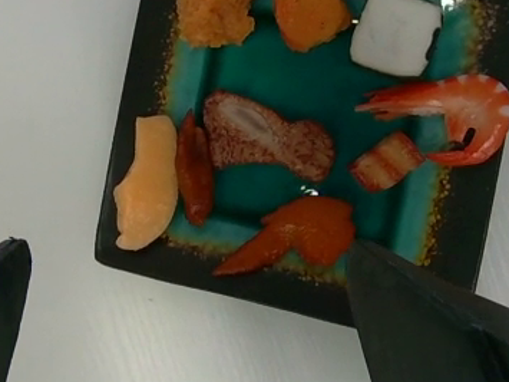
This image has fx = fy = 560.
Ignoring sideways offset, the food @ 248,134 is ahead of the fingertips along the gripper's axis by 5.7 inches.
From the hand's current position, the food @ 248,134 is to the right.
